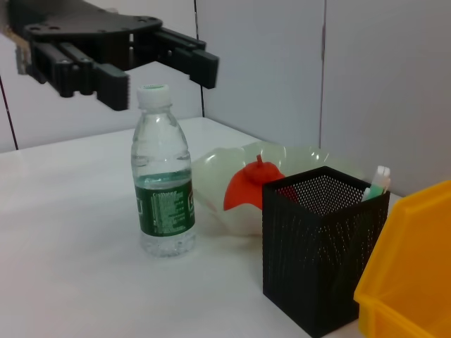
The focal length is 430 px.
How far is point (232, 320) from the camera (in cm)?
36.0
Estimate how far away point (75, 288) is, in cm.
41.1
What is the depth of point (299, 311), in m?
0.344
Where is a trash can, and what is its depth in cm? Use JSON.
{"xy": [416, 282], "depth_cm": 30.9}
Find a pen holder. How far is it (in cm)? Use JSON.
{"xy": [320, 246], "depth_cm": 30.3}
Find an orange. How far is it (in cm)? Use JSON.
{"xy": [248, 186], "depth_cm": 48.8}
